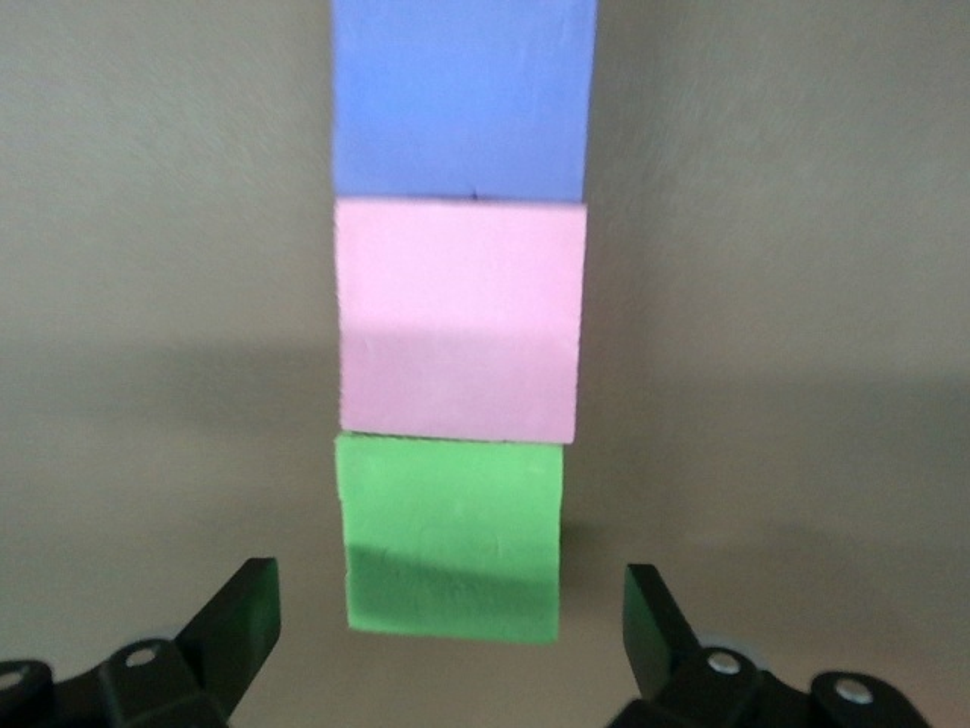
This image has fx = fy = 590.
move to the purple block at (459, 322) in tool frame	Right: 0.3 cm, up: 7.6 cm, back: 1.5 cm.
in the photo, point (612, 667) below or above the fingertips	Below.
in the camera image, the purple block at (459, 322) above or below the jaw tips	Above.
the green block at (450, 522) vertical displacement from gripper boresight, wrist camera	Up: 2.3 cm.
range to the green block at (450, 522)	15.4 cm.
